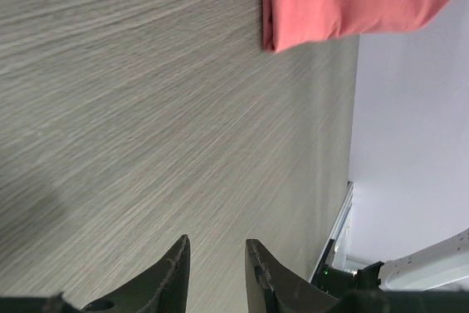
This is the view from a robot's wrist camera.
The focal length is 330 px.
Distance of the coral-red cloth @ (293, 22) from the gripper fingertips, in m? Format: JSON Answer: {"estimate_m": 0.236}
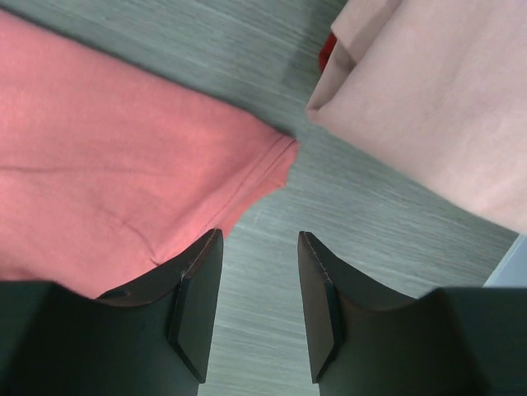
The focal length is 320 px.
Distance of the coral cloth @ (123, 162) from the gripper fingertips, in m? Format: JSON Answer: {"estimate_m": 0.117}
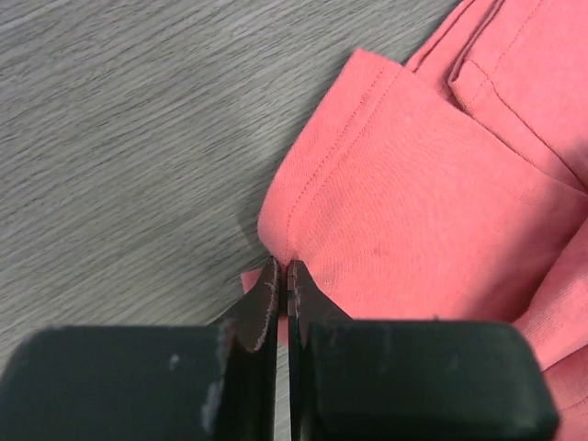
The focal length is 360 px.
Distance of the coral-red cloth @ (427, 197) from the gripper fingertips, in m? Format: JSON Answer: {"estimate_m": 0.068}
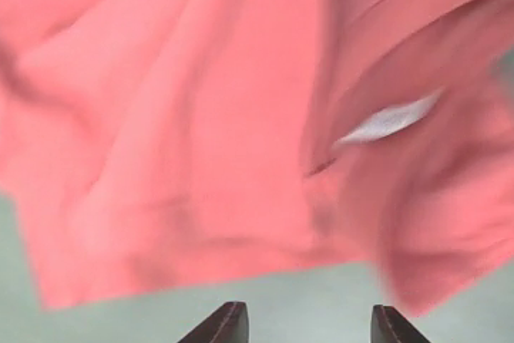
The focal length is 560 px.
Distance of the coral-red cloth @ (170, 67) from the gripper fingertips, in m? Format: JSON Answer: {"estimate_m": 0.123}
